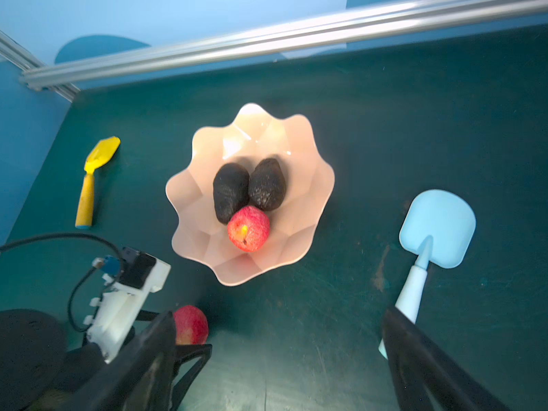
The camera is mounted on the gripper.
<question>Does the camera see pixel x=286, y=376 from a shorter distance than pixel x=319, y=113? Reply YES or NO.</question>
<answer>YES</answer>
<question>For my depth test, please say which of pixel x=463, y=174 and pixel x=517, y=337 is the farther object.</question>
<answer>pixel x=463, y=174</answer>
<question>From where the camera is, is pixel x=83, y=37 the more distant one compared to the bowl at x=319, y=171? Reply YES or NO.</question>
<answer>YES</answer>
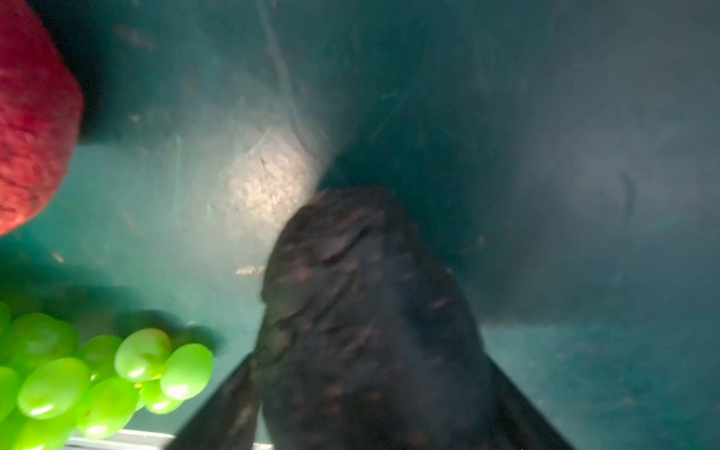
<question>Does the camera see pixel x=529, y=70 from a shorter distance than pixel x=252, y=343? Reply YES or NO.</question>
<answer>YES</answer>
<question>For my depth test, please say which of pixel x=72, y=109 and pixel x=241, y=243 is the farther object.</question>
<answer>pixel x=241, y=243</answer>
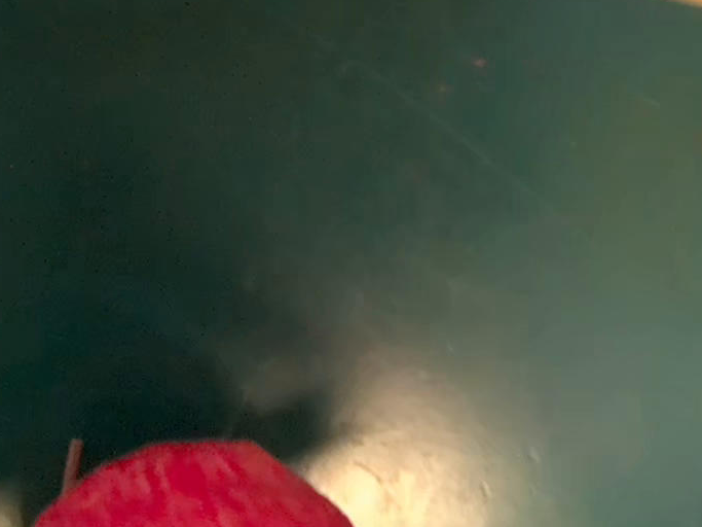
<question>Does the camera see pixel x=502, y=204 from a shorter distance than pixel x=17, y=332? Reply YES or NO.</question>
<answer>NO</answer>
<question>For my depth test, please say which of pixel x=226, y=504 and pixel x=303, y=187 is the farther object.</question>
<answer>pixel x=303, y=187</answer>
